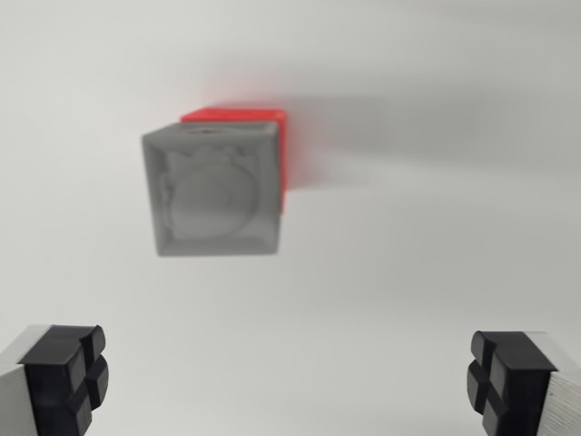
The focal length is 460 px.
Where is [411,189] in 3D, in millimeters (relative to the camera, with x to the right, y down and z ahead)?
(75, -20, 304)

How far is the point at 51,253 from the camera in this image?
1.054 ft

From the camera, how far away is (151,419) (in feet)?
1.184

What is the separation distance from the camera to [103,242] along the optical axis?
0.318 metres

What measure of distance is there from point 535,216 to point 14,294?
36.5cm

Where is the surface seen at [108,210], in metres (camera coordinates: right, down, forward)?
(-0.127, -0.006, 0.311)

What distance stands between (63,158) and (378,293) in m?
0.230

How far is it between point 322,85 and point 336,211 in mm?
81

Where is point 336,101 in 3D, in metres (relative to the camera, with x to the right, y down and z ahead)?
(0.024, -0.074, 0.288)

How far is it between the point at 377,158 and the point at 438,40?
7.8 centimetres

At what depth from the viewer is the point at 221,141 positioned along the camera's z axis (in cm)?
19.3

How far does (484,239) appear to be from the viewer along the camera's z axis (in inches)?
12.31

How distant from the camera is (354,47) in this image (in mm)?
279

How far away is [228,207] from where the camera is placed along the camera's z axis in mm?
200

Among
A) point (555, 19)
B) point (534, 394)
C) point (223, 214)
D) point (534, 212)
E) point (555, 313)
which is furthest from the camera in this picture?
point (555, 313)

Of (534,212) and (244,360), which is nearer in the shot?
(534,212)

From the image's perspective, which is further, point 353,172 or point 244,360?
point 244,360

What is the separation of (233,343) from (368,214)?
5.41 inches

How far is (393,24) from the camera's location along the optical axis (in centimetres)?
27.5

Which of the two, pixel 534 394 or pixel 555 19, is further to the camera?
pixel 555 19

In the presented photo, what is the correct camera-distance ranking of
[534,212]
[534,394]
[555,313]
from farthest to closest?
1. [555,313]
2. [534,212]
3. [534,394]

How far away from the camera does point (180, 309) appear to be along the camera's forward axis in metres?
0.332

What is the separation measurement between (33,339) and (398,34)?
0.253m
